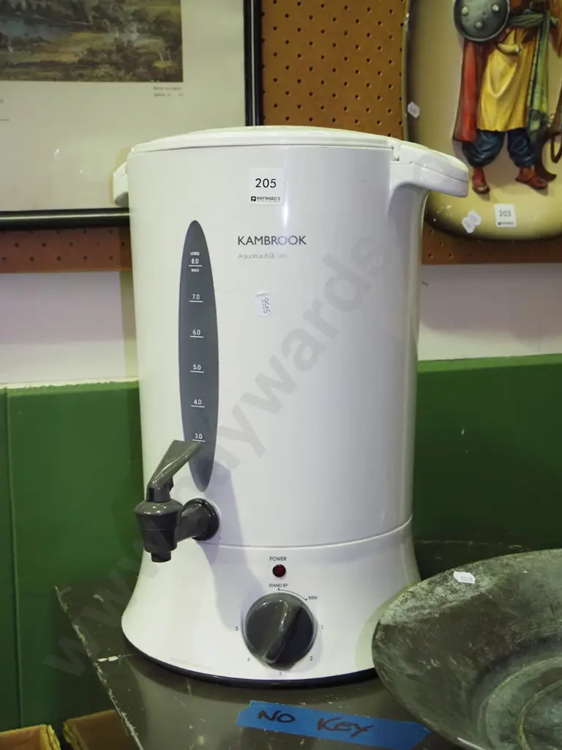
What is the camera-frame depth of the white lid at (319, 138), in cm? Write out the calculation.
Edge pixels: (134, 146), (468, 179)
Real span across the view ≈ 27.7 cm
Span in pixels = √((468 − 134)² + (179 − 146)²) = 336 px
Focal length ≈ 1000 px
Depth = focal length × real span ÷ span in pixels = 1000 × 27.7 ÷ 336 = 82.4 cm
